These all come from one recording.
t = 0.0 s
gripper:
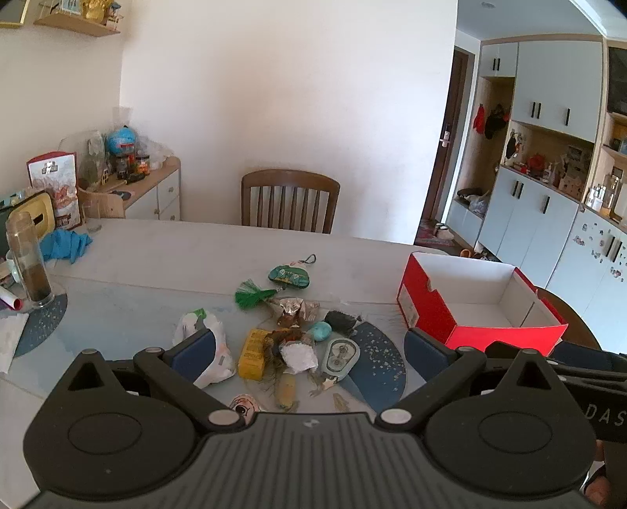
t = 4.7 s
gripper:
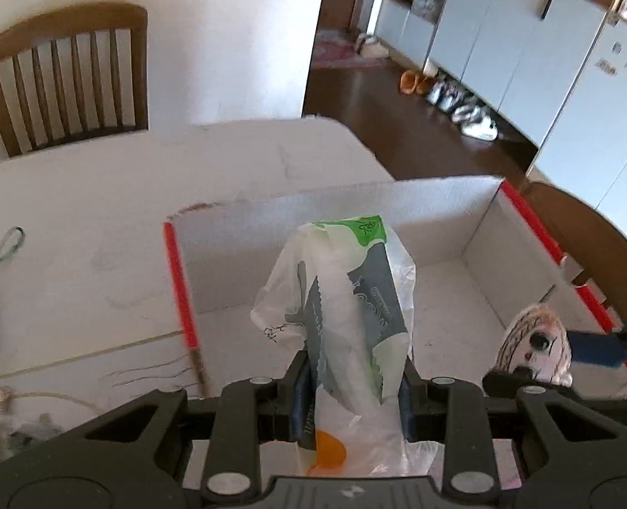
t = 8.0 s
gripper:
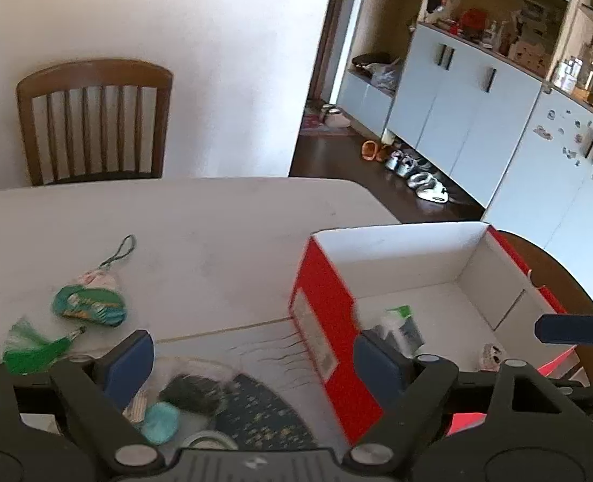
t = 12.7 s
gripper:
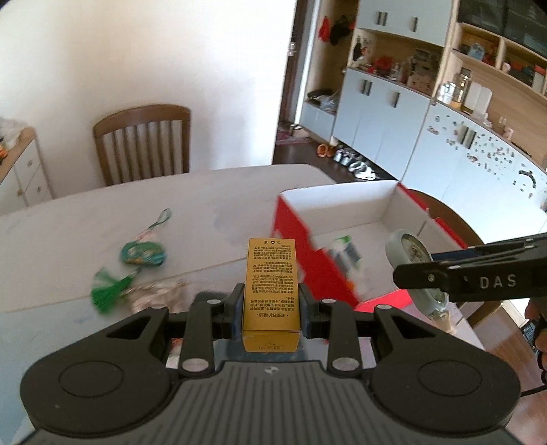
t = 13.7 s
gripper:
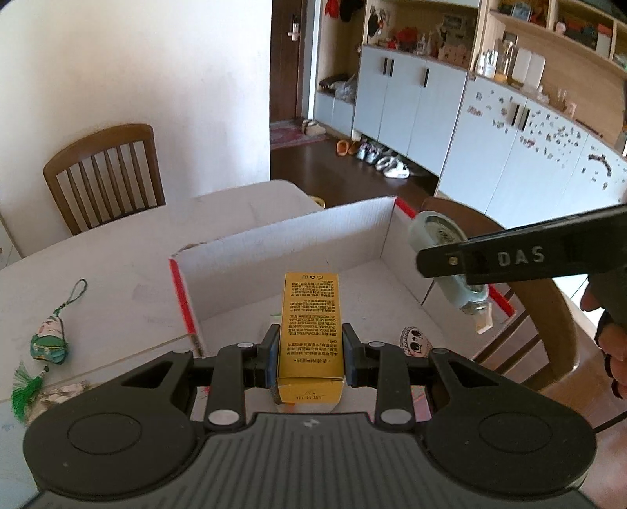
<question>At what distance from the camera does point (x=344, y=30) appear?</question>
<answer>2283 mm.</answer>
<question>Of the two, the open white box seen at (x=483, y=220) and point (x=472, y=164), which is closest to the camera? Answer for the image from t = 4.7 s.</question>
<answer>The open white box seen at (x=483, y=220).</answer>
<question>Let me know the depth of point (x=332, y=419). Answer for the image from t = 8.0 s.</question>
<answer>367 mm.</answer>
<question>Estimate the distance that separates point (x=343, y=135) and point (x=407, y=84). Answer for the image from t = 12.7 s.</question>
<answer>911 mm.</answer>
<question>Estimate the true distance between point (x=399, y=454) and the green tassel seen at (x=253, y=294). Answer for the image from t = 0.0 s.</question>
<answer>485 mm.</answer>
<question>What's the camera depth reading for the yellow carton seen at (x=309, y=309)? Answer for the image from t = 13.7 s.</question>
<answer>146 mm.</answer>
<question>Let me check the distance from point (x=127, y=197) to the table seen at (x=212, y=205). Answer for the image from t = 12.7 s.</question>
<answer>200 mm.</answer>
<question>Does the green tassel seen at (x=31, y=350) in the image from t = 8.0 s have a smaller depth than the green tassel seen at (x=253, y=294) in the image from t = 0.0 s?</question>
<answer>Yes.</answer>
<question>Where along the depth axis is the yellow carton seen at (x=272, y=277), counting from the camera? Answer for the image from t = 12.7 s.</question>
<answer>142 mm.</answer>
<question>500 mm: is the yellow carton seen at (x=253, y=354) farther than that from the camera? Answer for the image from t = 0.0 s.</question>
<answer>No.</answer>
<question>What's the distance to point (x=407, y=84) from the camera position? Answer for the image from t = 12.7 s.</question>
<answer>1850 mm.</answer>
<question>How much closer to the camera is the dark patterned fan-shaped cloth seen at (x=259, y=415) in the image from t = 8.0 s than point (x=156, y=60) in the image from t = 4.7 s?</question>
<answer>691 mm.</answer>
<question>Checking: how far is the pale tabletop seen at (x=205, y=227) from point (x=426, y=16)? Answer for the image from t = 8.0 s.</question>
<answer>2494 mm.</answer>
